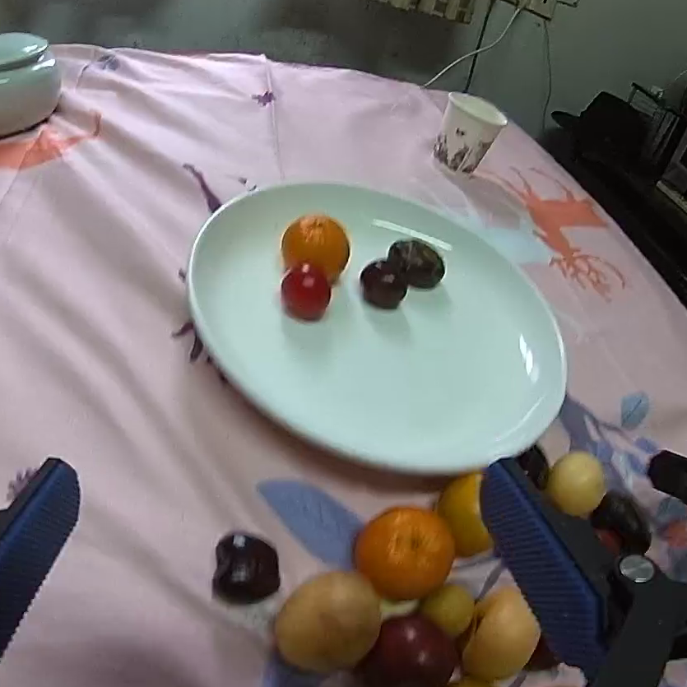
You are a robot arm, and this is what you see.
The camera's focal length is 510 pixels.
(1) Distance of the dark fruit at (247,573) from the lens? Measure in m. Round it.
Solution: about 0.19 m
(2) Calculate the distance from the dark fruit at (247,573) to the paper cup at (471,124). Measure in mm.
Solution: about 480 mm
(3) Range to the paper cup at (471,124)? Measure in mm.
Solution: about 482 mm
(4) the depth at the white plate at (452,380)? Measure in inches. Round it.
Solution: about 12 in
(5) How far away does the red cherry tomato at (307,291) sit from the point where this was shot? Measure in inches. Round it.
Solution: about 12 in
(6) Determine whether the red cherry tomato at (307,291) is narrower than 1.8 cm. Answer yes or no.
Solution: no
